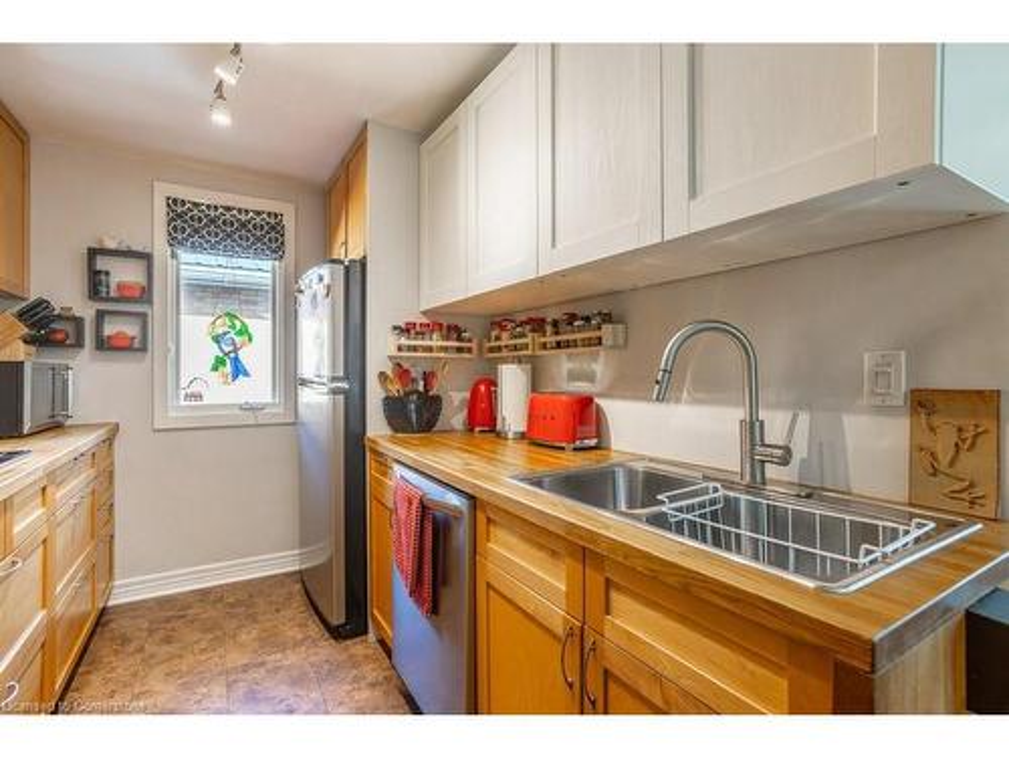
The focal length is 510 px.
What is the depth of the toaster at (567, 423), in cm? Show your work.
Edges: (526, 419), (601, 419)
Actual span: about 25.9 cm
Span in pixels = 601 - 526 = 75 px
Distance = focal length * actual span / span in pixels = 510 * 25.9 / 75 = 176.1 cm
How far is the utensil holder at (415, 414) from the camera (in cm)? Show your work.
Edges: (382, 411), (442, 411)
Actual span: about 25.8 cm
Span in pixels = 442 - 382 = 60 px
Distance = focal length * actual span / span in pixels = 510 * 25.8 / 60 = 219.3 cm
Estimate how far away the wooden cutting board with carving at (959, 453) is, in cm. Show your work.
Edges: (954, 389), (954, 513)
Actual span: about 23.9 cm
Span in pixels = 513 - 389 = 124 px
Distance = focal length * actual span / span in pixels = 510 * 23.9 / 124 = 98.3 cm
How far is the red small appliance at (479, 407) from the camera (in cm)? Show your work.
Edges: (482, 375), (482, 432)
Actual span: about 25.6 cm
Span in pixels = 432 - 375 = 57 px
Distance = focal length * actual span / span in pixels = 510 * 25.6 / 57 = 229.1 cm
